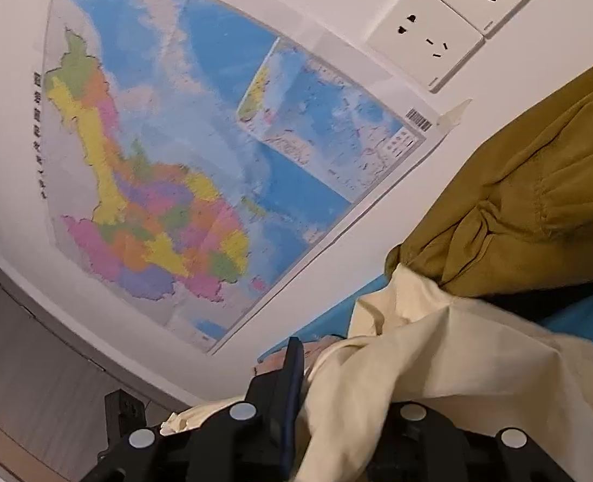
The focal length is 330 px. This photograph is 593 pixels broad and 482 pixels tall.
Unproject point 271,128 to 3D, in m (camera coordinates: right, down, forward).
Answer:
(-0.032, -0.136, 0.384)

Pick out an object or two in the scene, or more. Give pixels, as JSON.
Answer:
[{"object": "cream garment", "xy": [458, 376]}]

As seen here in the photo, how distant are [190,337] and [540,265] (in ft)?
2.996

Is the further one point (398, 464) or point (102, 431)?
point (102, 431)

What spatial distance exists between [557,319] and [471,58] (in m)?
0.250

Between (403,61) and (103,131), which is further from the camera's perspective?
(103,131)

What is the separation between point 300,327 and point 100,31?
664 mm

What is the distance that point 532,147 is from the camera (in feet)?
0.750

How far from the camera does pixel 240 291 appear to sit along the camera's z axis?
2.156 feet

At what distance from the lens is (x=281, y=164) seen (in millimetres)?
417

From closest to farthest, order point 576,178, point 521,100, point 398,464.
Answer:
1. point 398,464
2. point 576,178
3. point 521,100

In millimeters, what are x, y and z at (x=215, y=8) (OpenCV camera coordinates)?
(-93, -255, 290)

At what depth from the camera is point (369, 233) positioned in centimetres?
45.4

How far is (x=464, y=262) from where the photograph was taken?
0.291 m

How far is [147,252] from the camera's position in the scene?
663 millimetres

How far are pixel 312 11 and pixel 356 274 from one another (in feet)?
1.270

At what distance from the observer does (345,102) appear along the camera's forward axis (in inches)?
13.11

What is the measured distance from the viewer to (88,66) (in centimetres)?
37.5
